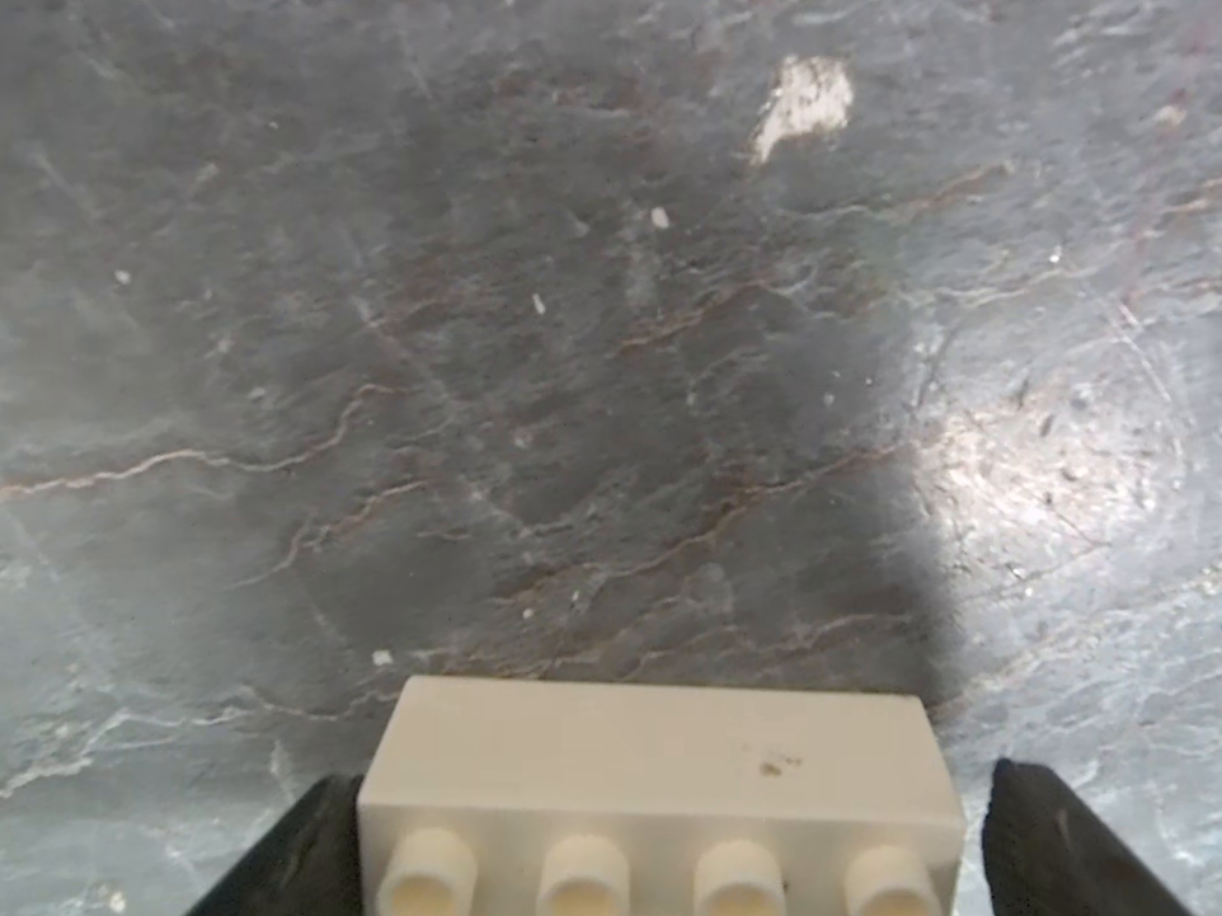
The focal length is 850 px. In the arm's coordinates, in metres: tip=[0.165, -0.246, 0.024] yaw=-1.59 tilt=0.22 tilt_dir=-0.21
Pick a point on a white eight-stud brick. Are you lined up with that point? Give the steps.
White eight-stud brick: pixel (662, 886)
Going straight down, the gripper lands at: (683, 830)
Gap right in the picture ≈ -0.002 m
Gap up in the picture ≈ 0.002 m
Picture right, in the arm's axes = (cos(yaw), sin(yaw)) = (cos(-1.59), sin(-1.59)) = (-0.019, -1.000)
Picture up, in the arm's axes = (-sin(yaw), cos(yaw)) = (1.000, -0.019)
Move = gap right · picture right + gap up · picture up = -0.002 · (-0.019, -1.000) + 0.002 · (1.000, -0.019) = (0.002, 0.002) m
New position = tip + move = (0.165, -0.246) + (0.002, 0.002) = (0.167, -0.244) m
Distance to move = √(0.002² + 0.002²) = 0.003 m
Lined up (within 0.02 m)? 0.003 < 0.02, so yes
